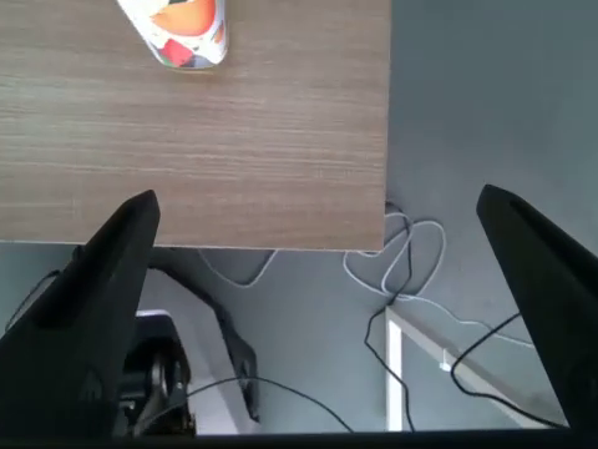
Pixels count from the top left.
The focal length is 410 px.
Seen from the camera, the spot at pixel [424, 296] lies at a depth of 117.4 cm.
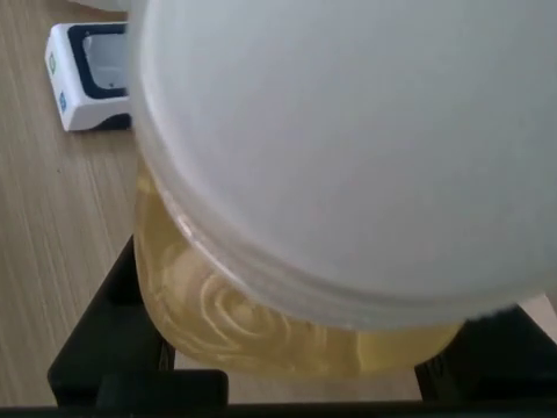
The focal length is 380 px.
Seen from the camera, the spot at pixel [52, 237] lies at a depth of 33.6 cm.
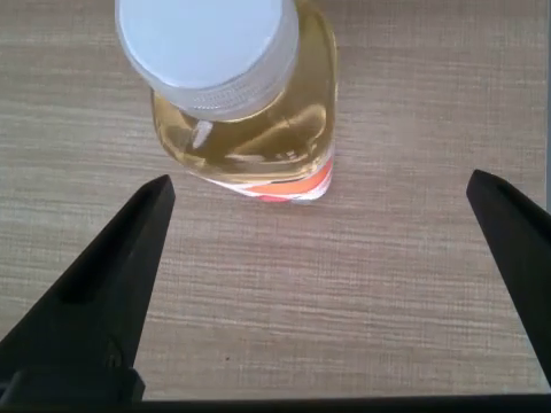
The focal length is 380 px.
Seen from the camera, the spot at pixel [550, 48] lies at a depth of 24.2 cm.
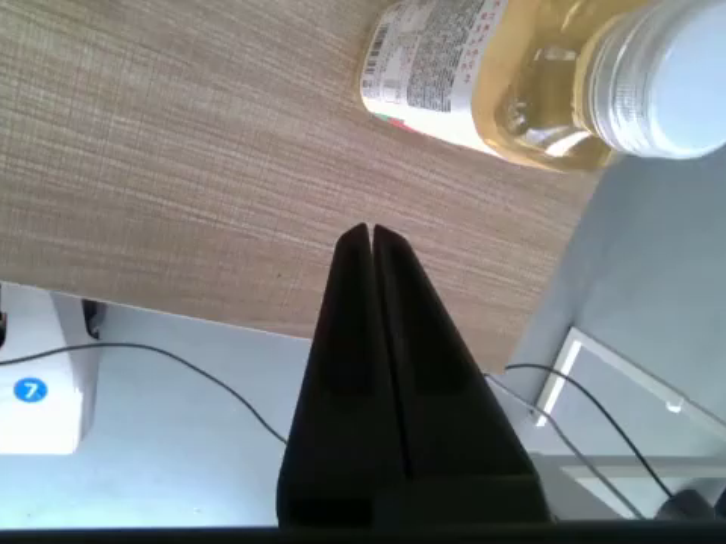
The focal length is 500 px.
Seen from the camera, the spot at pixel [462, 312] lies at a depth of 36.7 cm.
